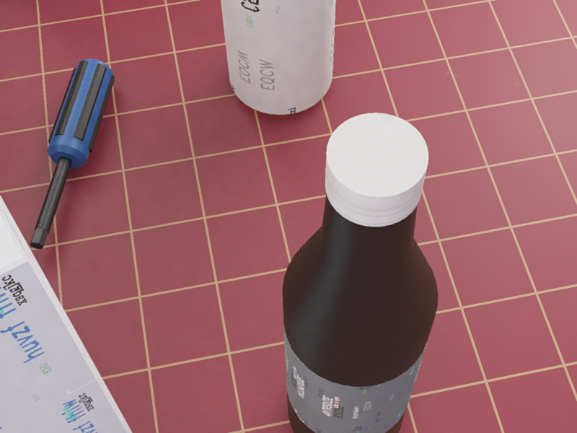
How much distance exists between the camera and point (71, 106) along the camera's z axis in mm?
531

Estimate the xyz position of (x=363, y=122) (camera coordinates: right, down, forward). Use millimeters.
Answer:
(22, -28, 266)

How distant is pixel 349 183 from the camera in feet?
0.836

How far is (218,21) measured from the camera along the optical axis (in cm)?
59.7

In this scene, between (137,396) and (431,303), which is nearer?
(431,303)

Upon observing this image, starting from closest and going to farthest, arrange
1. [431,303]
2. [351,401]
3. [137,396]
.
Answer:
1. [431,303]
2. [351,401]
3. [137,396]

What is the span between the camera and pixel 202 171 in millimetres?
535

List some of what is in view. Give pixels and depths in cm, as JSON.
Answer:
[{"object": "bottle", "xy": [360, 286], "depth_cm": 29.9}]

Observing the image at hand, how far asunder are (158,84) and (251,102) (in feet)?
0.217

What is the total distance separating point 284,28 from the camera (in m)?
0.484

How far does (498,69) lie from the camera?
1.878ft

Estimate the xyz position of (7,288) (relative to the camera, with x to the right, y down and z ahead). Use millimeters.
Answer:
(-58, 15, 183)

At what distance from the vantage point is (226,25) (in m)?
0.509

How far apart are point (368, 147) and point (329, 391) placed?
0.131 m

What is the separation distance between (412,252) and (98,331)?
0.236 m

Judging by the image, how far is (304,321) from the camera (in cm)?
32.5

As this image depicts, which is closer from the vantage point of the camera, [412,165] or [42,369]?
[42,369]

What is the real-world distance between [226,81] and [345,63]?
0.078 metres
